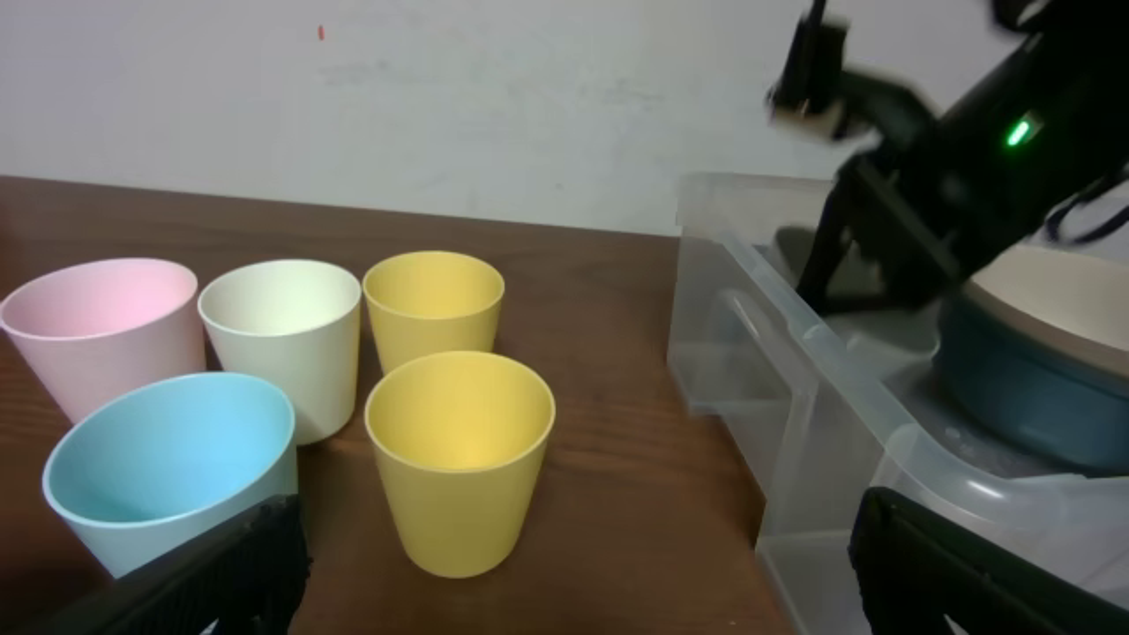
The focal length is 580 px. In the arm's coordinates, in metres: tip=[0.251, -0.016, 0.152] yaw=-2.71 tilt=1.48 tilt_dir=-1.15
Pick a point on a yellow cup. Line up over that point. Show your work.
Yellow cup: at (461, 411)
Spot straight below the gripper: below the picture
Gap right in the picture ≈ -0.037 m
Gap up in the picture ≈ 0.146 m
Picture right, in the arm's axes = (cos(yaw), sin(yaw)) = (cos(-2.71), sin(-2.71)) = (-0.908, -0.418)
Picture up, in the arm's axes = (-sin(yaw), cos(yaw)) = (0.418, -0.908)
Move = gap right × picture right + gap up × picture up = -0.037 × (-0.908, -0.418) + 0.146 × (0.418, -0.908) = (0.095, -0.117) m
Target = tip + move = (0.251, -0.016) + (0.095, -0.117) = (0.346, -0.133) m
Distance to move = √(0.095² + (-0.117)²) = 0.151 m
Lined up before the move (within 0.02 m)? 0.151 ≥ 0.02, so no
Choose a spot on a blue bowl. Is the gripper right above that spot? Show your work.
Blue bowl: at (179, 455)
Spot straight below the gripper: below the picture
Gap right in the picture ≈ -0.149 m
Gap up in the picture ≈ 0.108 m
Picture right, in the arm's axes = (cos(yaw), sin(yaw)) = (cos(-2.71), sin(-2.71)) = (-0.908, -0.418)
Picture up, in the arm's axes = (-sin(yaw), cos(yaw)) = (0.418, -0.908)
Move = gap right × picture right + gap up × picture up = -0.149 × (-0.908, -0.418) + 0.108 × (0.418, -0.908) = (0.180, -0.036) m
Target = tip + move = (0.251, -0.016) + (0.180, -0.036) = (0.431, -0.052) m
Distance to move = √(0.180² + (-0.036)²) = 0.184 m
Lined up (within 0.02 m)? 0.184 ≥ 0.02, so no
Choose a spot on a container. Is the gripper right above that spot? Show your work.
Container: at (844, 424)
Spot straight below the gripper: below the picture
Gap right in the picture ≈ 0.103 m
Gap up in the picture ≈ 0.088 m
Picture right, in the arm's axes = (cos(yaw), sin(yaw)) = (cos(-2.71), sin(-2.71)) = (-0.908, -0.418)
Picture up, in the arm's axes = (-sin(yaw), cos(yaw)) = (0.418, -0.908)
Move = gap right × picture right + gap up × picture up = 0.103 × (-0.908, -0.418) + 0.088 × (0.418, -0.908) = (-0.057, -0.123) m
Target = tip + move = (0.251, -0.016) + (-0.057, -0.123) = (0.194, -0.139) m
Distance to move = √((-0.057)² + (-0.123)²) = 0.136 m
Lined up (within 0.02 m)? 0.136 ≥ 0.02, so no
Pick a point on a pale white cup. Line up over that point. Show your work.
Pale white cup: at (279, 307)
Spot straight below the gripper: below the picture
Gap right in the picture ≈ -0.152 m
Gap up in the picture ≈ 0.215 m
Picture right, in the arm's axes = (cos(yaw), sin(yaw)) = (cos(-2.71), sin(-2.71)) = (-0.908, -0.418)
Picture up, in the arm's axes = (-sin(yaw), cos(yaw)) = (0.418, -0.908)
Move = gap right × picture right + gap up × picture up = -0.152 × (-0.908, -0.418) + 0.215 × (0.418, -0.908) = (0.228, -0.132) m
Target = tip + move = (0.251, -0.016) + (0.228, -0.132) = (0.479, -0.148) m
Distance to move = √(0.228² + (-0.132)²) = 0.263 m
Lined up before the move (within 0.02 m)? 0.263 ≥ 0.02, so no
